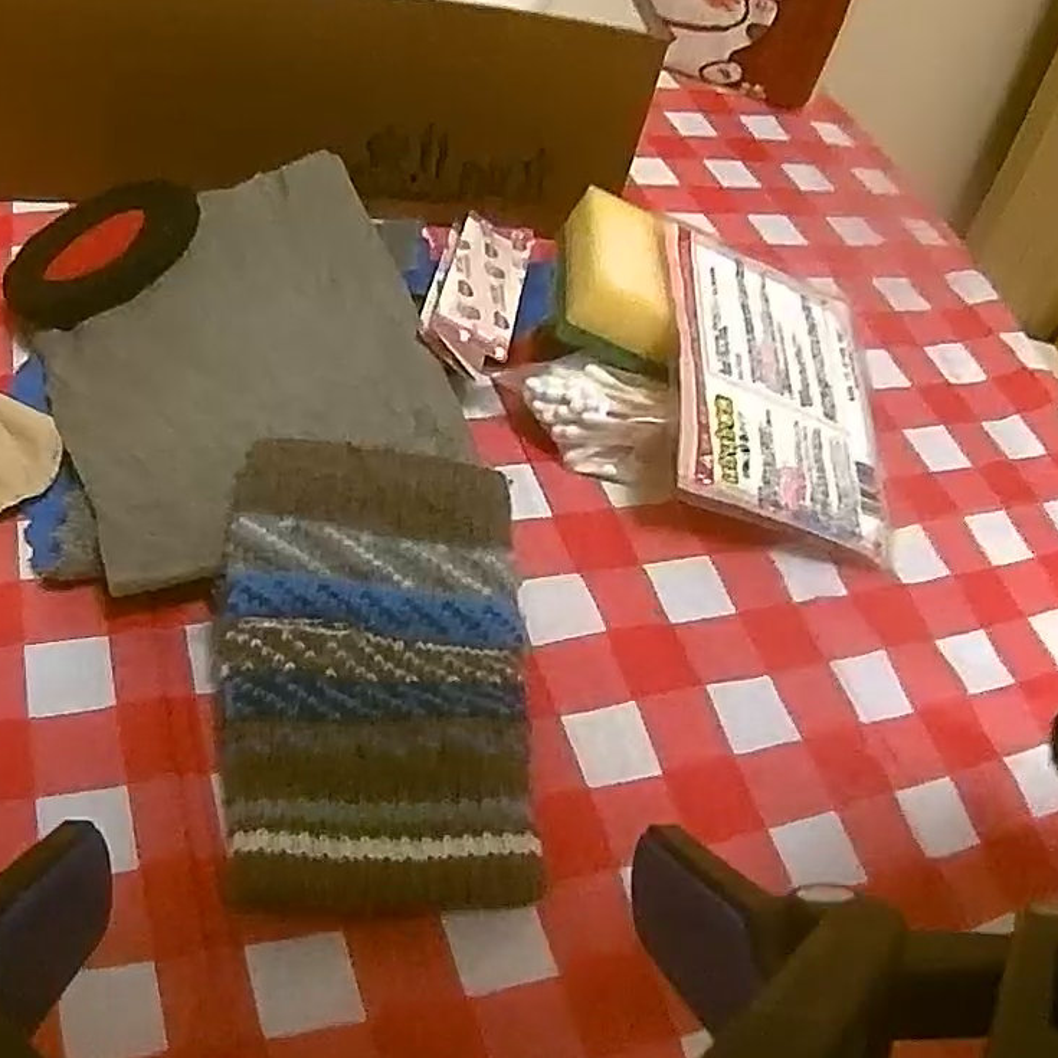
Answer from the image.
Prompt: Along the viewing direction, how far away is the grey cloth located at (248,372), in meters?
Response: The depth is 0.381 meters.

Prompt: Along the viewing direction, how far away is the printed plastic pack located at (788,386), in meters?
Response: The depth is 0.410 meters.

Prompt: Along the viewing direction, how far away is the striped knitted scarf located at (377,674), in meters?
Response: The depth is 0.325 meters.

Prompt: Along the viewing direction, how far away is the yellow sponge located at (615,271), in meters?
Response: The depth is 0.407 meters.

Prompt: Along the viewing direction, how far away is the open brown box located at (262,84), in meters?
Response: The depth is 0.435 meters.

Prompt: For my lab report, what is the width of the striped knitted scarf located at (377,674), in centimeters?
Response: Approximately 9.8 centimeters.

